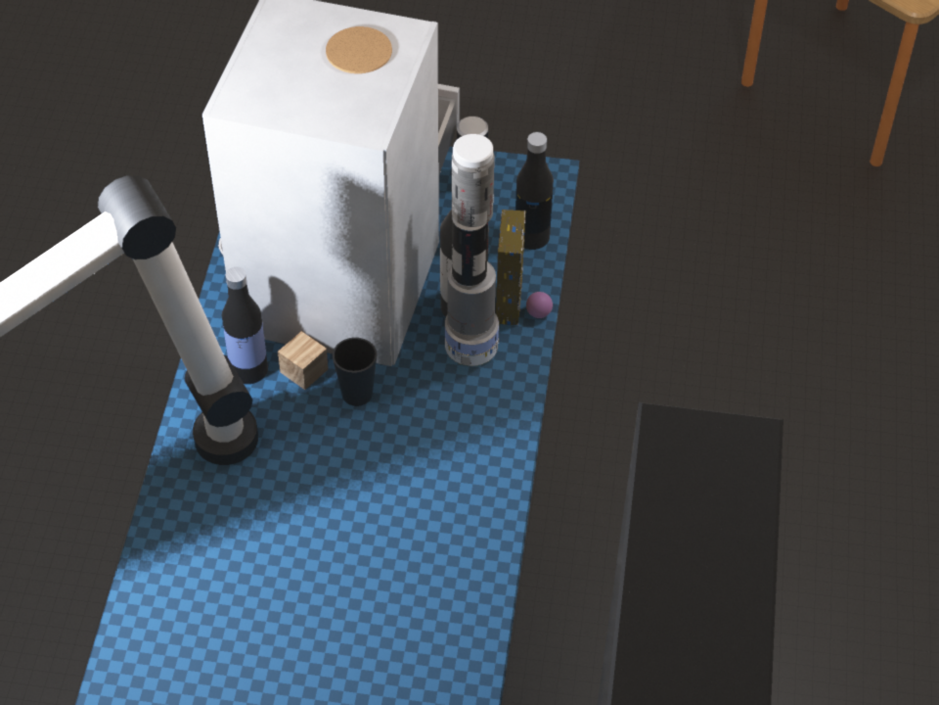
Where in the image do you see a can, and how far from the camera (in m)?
(469, 254), 2.707 m

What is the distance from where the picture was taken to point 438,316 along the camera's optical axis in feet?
9.731

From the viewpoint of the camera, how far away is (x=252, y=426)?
278.4cm

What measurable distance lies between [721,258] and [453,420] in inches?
53.94

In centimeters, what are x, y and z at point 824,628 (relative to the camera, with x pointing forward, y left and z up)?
(346.5, -67.4, -52.3)

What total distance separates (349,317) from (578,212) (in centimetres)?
138.3

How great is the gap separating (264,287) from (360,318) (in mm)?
156

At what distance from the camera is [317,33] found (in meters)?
2.667

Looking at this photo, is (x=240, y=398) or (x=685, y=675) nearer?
(x=685, y=675)

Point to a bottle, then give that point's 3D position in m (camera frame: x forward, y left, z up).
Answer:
(244, 329), at (2.770, 0.343, 0.035)

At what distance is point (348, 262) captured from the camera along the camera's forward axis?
2.728m

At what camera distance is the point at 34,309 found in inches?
92.41

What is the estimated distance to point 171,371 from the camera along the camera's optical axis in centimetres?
383.0

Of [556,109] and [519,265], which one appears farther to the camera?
[556,109]

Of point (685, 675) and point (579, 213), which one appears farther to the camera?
point (579, 213)

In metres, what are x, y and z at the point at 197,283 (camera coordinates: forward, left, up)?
(3.980, 0.595, 0.151)

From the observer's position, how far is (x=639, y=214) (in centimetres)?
411.7

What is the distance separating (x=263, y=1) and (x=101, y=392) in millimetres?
1325

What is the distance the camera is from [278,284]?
2813 mm
